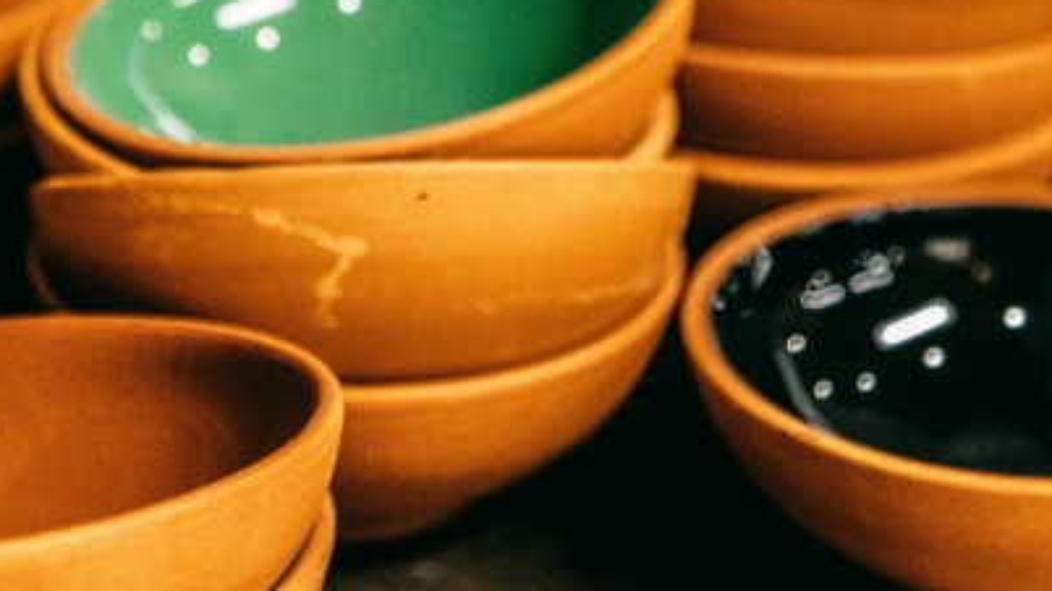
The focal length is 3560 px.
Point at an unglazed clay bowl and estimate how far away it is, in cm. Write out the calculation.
Position in the image: (372, 254)
Opposite edges: (32, 244), (666, 260)
Size in the image = √((666 − 32)² + (260 − 244)²) = 634 px
Actual size ≈ 11.7 cm
Distance from the camera = focal length × actual size ÷ size in the image = 3560 × 11.7 ÷ 634 = 65.7 cm
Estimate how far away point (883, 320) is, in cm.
73.4
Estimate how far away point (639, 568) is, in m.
0.704
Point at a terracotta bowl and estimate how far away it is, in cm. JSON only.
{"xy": [383, 27], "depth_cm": 77.9}
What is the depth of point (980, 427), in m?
0.715
